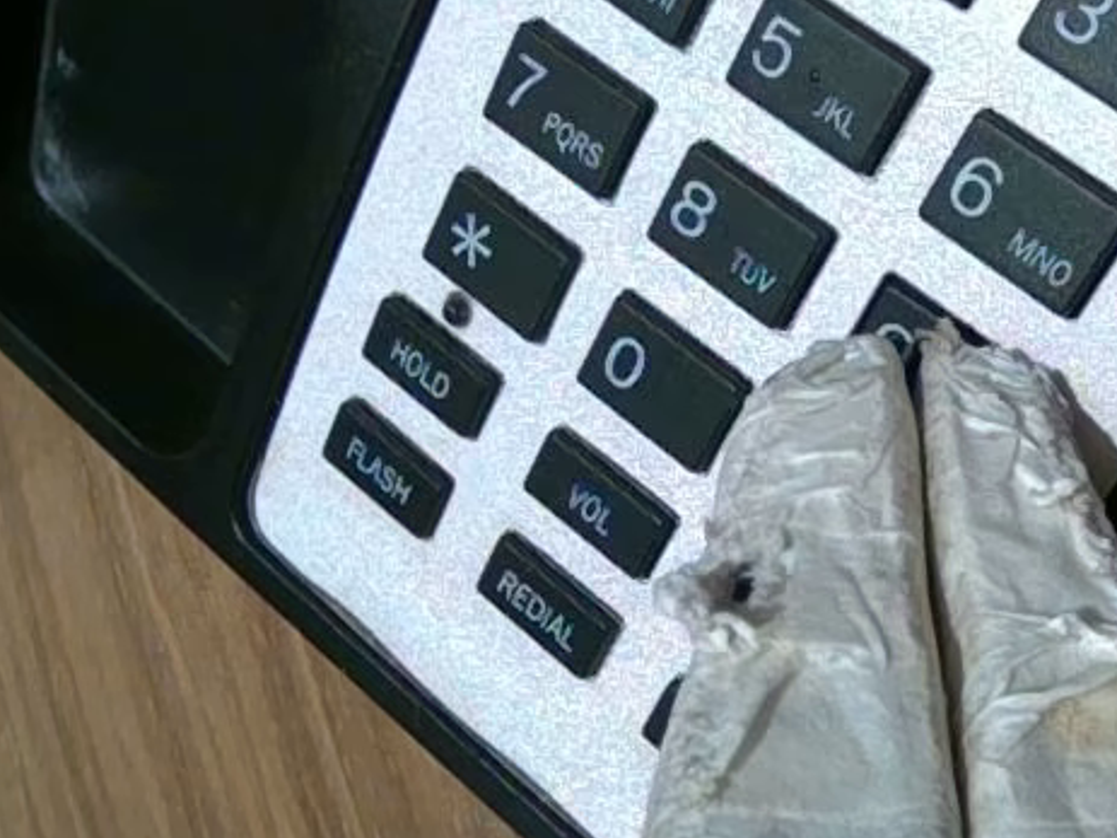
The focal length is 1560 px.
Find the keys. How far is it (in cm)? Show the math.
Location: (814, 66)
Endpoints: (751, 26), (898, 124)
Size in pixels = sqrt((898 - 751)^2 + (124 - 26)^2) = 177 px
Physical size: about 1.4 cm
Depth = focal length * physical size / size in pixels = 1560 * 1.4 / 177 = 12.3 cm
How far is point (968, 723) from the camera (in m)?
0.09
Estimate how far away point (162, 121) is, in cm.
16.5
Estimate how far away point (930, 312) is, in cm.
12.0
